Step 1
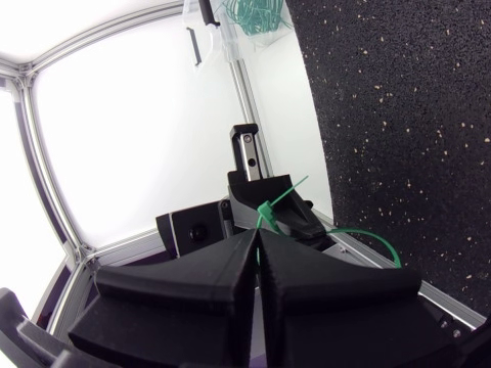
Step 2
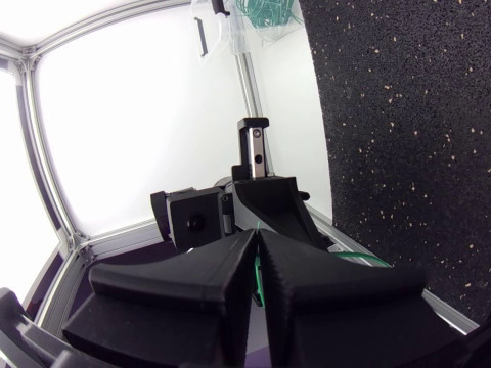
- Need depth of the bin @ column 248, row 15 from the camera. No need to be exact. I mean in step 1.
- 14 in.
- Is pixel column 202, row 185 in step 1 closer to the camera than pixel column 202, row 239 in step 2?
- No.
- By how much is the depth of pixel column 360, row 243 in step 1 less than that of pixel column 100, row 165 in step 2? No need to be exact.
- 10 in.
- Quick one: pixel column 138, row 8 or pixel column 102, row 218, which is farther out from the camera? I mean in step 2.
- Pixel column 102, row 218.
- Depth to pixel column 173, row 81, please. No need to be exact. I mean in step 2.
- 26 in.
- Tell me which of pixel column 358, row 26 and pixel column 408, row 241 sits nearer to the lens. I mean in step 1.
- Pixel column 358, row 26.
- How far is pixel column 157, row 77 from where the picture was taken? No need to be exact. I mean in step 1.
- 26 in.
